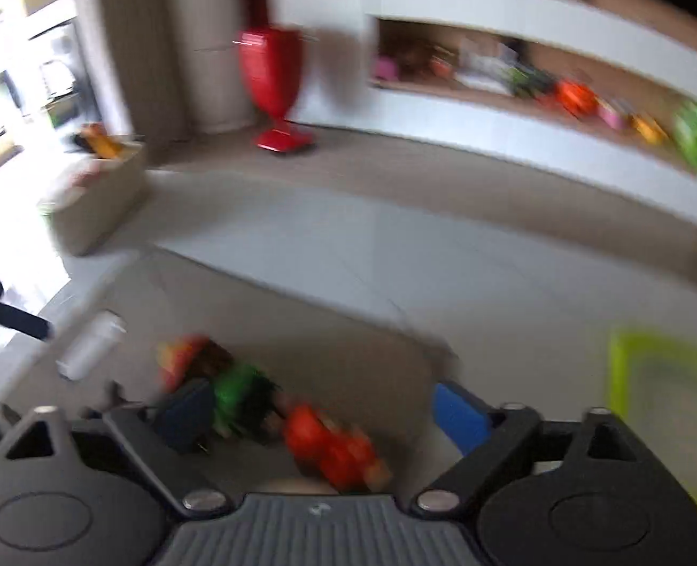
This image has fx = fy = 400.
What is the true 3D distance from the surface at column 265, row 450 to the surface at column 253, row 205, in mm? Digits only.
449
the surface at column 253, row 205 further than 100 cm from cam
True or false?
false
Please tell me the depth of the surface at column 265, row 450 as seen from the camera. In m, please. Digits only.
0.346
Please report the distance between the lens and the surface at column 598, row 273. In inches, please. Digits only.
20.8
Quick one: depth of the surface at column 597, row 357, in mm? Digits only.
413
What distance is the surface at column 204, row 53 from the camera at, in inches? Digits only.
66.3
